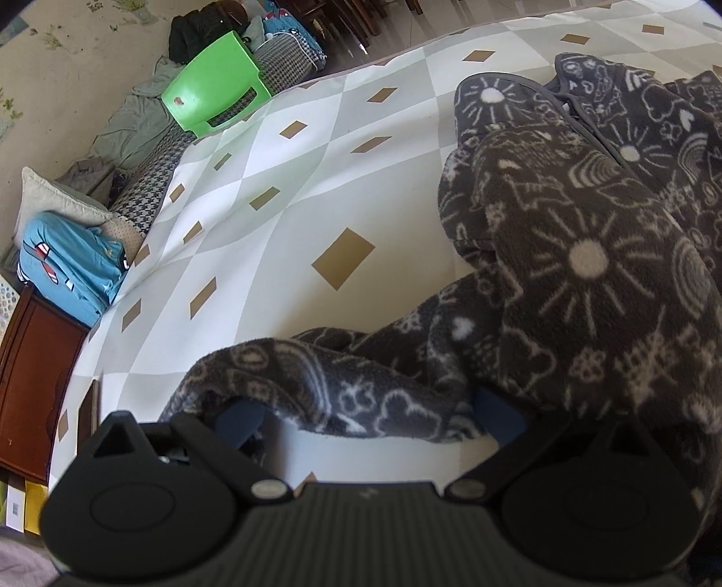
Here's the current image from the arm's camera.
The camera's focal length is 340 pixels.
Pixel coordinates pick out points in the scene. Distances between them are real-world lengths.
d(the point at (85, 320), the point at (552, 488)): 39.3 in.
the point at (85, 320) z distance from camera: 26.0 in.
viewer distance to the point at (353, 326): 8.6 in.
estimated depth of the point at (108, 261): 20.8 in.
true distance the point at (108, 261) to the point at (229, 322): 19.5 in.
